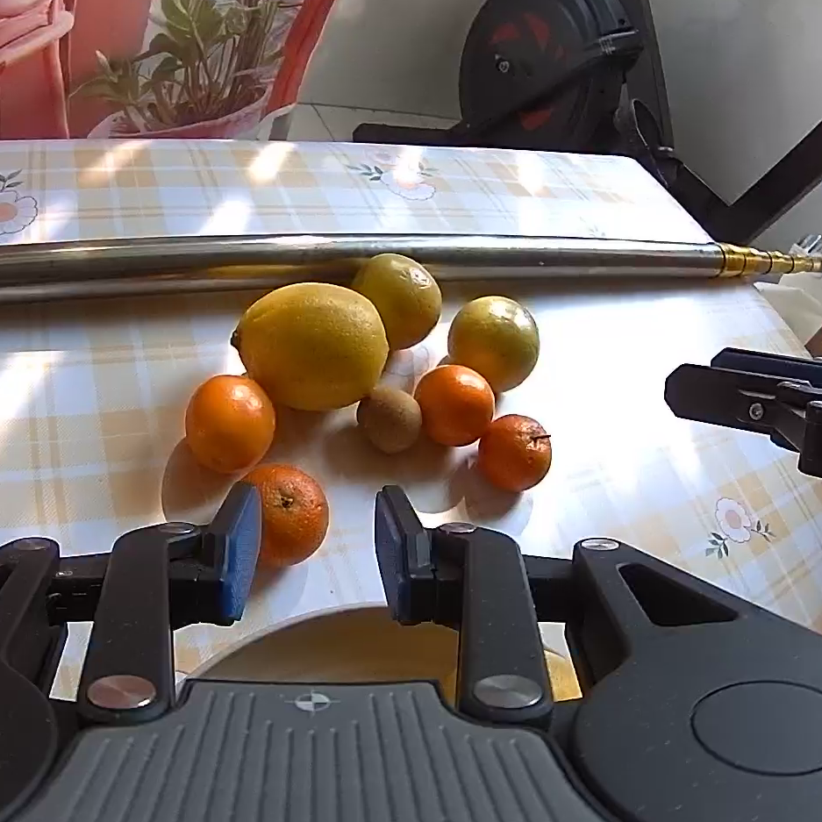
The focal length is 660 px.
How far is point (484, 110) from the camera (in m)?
1.339
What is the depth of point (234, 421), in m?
0.248
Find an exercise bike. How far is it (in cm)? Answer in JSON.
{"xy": [634, 32], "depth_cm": 97.9}
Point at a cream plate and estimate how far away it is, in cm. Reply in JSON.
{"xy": [327, 637], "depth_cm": 20.5}
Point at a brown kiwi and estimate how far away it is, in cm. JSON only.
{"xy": [390, 419], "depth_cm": 27.9}
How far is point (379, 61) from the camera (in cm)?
147.1
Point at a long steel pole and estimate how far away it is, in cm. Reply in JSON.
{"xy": [152, 268], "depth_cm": 30.1}
